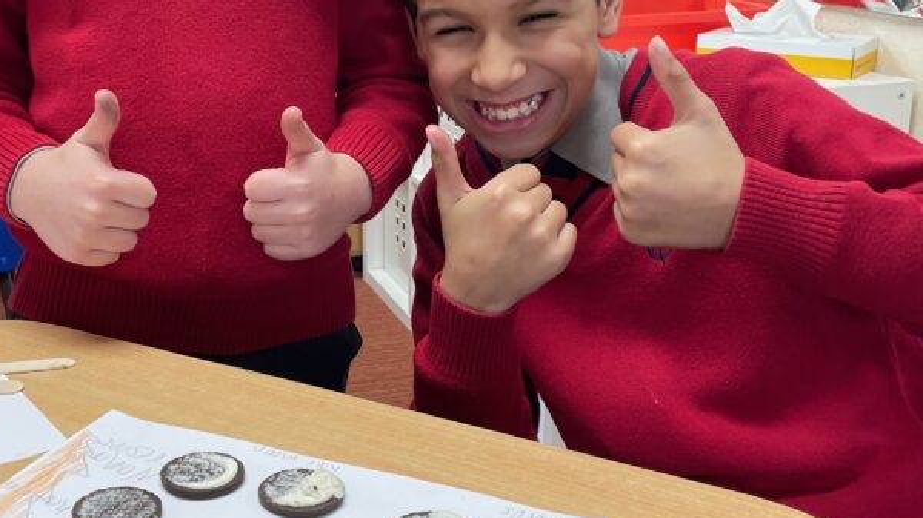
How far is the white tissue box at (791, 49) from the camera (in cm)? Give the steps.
Edges: (697, 49), (876, 59)
Real size ≈ 27.3 cm
Apparent size = √((876 − 697)² + (59 − 49)²) = 179 px
Focal length ≈ 1070 px
Distance from the camera = focal length × real size / apparent size = 1070 × 27.3 / 179 = 163.2 cm
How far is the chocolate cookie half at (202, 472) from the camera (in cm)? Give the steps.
Edges: (160, 479), (244, 473)
Real size ≈ 5.6 cm
Apparent size = √((244 − 160)² + (479 − 473)²) = 84 px
Distance from the camera = focal length × real size / apparent size = 1070 × 5.6 / 84 = 71.3 cm
